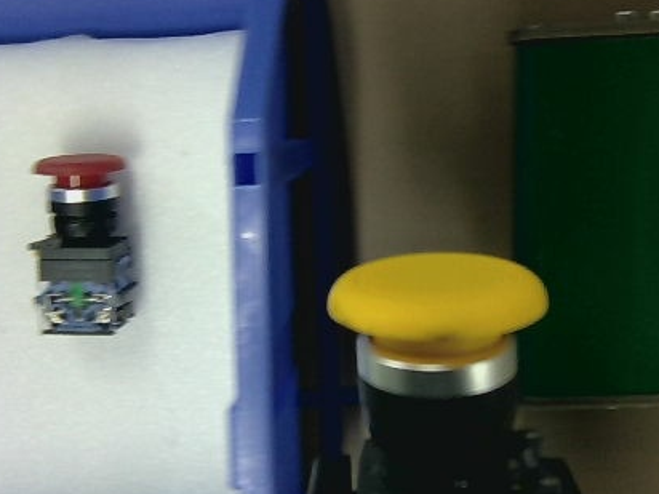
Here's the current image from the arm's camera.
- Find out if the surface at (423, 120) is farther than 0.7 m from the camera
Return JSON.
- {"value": false}
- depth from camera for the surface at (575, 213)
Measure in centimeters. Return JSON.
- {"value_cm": 30.3}
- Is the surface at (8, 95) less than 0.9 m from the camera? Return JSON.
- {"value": true}
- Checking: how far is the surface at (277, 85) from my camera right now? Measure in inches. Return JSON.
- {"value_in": 11.0}
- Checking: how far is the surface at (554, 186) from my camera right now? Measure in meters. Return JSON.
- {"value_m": 0.302}
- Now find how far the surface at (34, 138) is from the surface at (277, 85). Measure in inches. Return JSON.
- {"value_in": 5.6}
